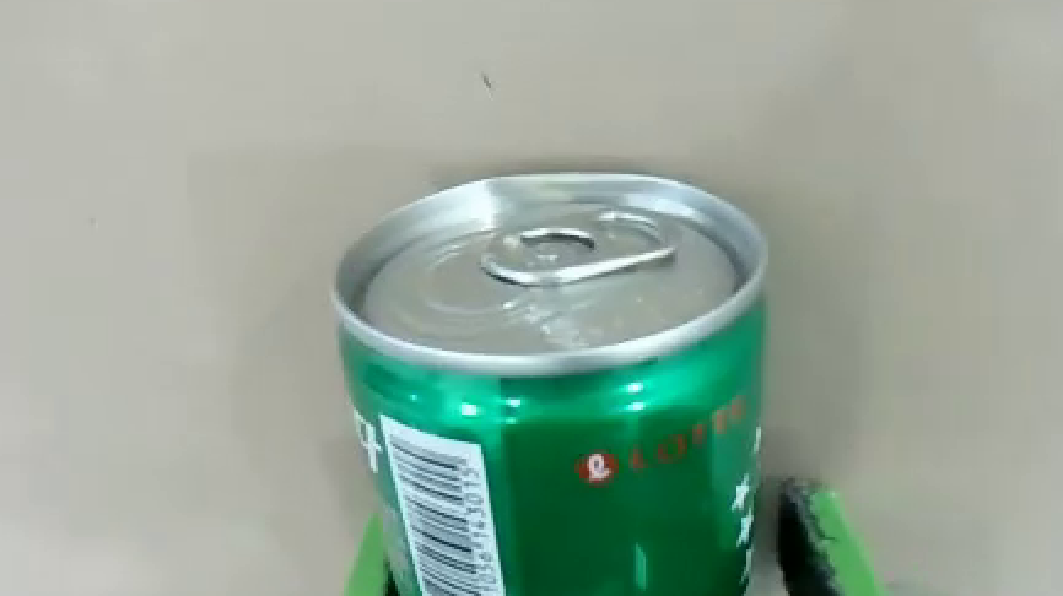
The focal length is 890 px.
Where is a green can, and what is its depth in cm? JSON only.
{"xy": [551, 332], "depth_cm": 9.3}
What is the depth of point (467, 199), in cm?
12.8
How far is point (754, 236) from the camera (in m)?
0.115
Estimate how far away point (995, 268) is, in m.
0.130
